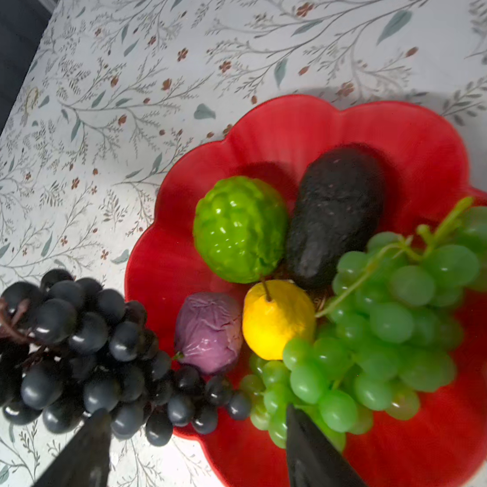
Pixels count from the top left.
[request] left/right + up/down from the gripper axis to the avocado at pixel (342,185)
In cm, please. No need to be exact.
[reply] right: 9 cm and up: 4 cm
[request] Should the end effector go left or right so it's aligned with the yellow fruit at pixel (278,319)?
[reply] right
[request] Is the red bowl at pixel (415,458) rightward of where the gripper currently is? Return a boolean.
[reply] true
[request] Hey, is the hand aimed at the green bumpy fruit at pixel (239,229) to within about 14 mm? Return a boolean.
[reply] false
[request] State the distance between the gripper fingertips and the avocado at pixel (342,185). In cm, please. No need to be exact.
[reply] 15 cm
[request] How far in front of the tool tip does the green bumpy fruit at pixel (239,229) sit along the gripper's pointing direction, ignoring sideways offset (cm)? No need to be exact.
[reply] 12 cm
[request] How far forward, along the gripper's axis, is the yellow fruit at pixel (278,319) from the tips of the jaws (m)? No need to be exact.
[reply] 0.09 m
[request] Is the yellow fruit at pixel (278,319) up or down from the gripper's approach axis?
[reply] down
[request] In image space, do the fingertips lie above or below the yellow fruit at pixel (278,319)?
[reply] below
